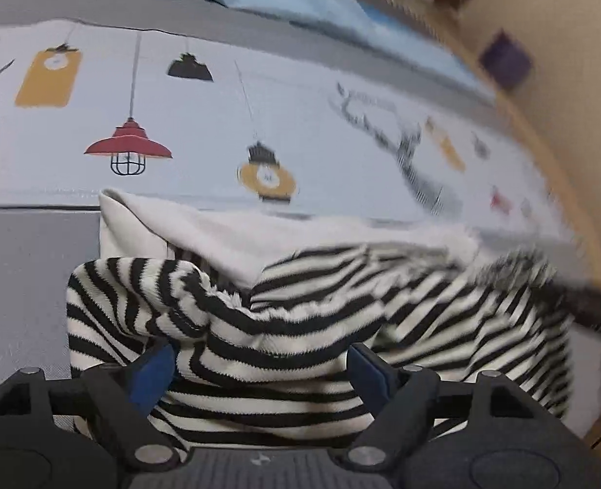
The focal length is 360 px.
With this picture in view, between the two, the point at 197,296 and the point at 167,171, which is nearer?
the point at 197,296

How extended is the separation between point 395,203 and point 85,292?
35.6 cm

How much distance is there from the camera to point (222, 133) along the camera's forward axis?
14.01 inches

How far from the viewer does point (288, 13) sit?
592 mm

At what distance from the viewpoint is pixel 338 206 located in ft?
1.23

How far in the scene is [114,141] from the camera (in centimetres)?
28.8

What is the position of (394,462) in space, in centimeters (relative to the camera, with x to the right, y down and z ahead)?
(1.9, 4.0, 5.7)

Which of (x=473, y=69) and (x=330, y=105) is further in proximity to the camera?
(x=473, y=69)

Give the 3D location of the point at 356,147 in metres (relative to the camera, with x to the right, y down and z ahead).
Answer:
(0.073, -0.124, 0.453)

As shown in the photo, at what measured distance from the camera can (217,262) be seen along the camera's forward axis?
240 mm

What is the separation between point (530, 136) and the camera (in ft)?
3.06

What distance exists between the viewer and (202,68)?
40.6 centimetres

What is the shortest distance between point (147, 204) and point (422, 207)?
1.113 feet

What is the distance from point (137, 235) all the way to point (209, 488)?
0.21 m

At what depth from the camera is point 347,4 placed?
2.166ft

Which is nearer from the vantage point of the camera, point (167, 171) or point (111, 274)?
point (111, 274)

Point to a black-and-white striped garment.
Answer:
(322, 296)

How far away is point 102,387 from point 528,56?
167.0cm
